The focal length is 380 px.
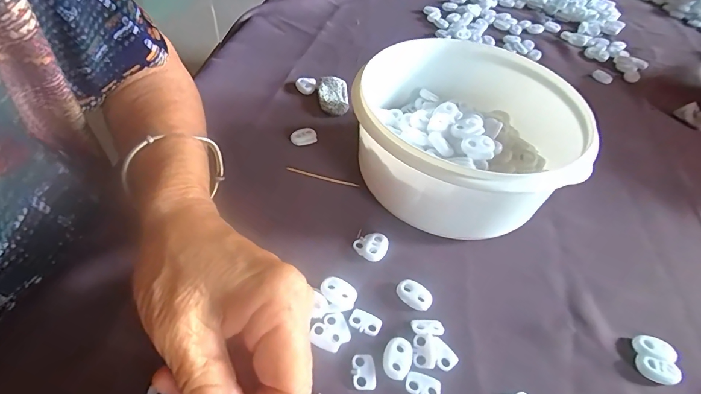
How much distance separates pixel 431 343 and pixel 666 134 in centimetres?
35.2

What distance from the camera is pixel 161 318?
0.150 meters

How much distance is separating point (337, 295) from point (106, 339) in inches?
4.94

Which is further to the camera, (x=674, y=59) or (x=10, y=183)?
(x=674, y=59)

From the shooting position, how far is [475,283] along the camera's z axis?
252mm

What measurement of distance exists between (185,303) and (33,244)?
11.8 cm

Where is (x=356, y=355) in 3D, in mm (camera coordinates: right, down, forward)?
(3, 88, 215)

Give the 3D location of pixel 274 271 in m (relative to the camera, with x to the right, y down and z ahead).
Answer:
(-0.031, 0.031, 0.159)

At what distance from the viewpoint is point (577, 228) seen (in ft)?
0.966

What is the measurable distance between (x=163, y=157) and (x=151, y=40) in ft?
0.322

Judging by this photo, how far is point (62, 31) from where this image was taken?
0.217m

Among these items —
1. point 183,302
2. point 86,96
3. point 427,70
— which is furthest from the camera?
point 427,70

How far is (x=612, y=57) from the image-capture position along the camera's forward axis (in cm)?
47.9

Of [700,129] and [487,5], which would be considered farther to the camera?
[487,5]

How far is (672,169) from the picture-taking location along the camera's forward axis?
0.350m

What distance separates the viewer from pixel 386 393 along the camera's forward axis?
0.666ft

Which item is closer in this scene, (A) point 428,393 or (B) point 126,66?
(A) point 428,393

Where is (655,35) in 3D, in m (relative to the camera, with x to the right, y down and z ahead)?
(0.429, -0.226, 0.540)

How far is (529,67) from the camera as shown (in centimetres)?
30.6

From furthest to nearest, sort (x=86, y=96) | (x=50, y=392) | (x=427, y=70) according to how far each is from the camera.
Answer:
(x=427, y=70), (x=86, y=96), (x=50, y=392)

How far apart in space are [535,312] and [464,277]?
0.157 ft

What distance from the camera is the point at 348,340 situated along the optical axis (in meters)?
0.221

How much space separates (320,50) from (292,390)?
0.377 meters
